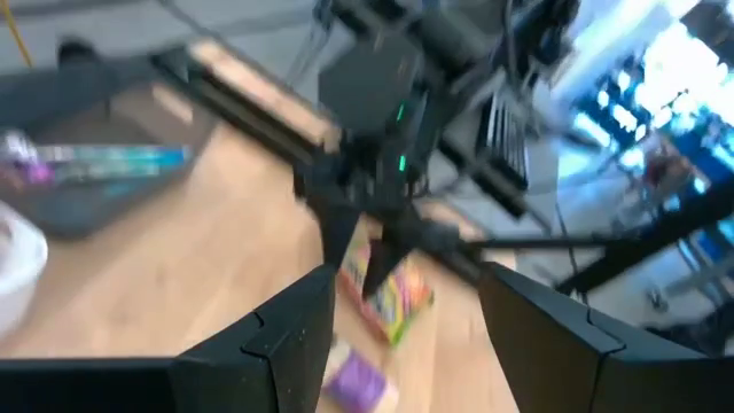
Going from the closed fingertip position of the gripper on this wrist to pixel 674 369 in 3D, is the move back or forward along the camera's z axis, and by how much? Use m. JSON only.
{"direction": "back", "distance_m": 0.064}

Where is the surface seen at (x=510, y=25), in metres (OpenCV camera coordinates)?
(0.129, -0.170, 0.339)

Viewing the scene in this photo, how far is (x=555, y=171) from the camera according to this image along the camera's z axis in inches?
42.76

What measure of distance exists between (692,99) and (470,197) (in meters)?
4.87

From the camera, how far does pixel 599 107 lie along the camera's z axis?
15.139ft

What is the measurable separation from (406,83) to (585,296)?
1.727ft

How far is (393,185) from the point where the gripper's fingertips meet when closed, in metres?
0.23

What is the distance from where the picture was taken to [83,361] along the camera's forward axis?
0.117 feet

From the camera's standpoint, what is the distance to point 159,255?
1.246ft

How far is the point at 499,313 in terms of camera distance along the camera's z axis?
9.2 centimetres

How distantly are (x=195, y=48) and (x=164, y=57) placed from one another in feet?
0.35

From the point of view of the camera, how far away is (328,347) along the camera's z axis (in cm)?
9.7

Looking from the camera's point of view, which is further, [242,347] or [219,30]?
[219,30]

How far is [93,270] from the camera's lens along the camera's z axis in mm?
337

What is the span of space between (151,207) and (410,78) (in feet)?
1.06

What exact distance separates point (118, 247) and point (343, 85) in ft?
0.92

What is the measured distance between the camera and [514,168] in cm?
84.9

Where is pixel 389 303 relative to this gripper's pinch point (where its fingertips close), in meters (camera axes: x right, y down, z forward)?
(0.014, 0.097, 0.356)

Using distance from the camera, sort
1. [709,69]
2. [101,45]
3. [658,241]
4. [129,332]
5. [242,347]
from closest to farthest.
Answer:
[242,347] → [129,332] → [658,241] → [101,45] → [709,69]

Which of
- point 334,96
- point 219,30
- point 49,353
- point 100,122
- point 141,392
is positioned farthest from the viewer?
point 219,30

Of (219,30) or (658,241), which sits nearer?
(658,241)

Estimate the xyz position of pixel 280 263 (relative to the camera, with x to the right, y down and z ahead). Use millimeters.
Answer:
(-110, 64, 455)

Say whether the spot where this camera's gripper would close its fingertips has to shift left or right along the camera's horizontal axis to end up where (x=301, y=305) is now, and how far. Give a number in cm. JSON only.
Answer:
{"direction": "left", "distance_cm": 2.4}

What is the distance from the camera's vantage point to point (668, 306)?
3272 mm

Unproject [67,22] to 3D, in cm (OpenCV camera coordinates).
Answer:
(-143.8, -89.4, 174.7)

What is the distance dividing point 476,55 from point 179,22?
2.54 metres

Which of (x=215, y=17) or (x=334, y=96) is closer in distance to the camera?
(x=334, y=96)
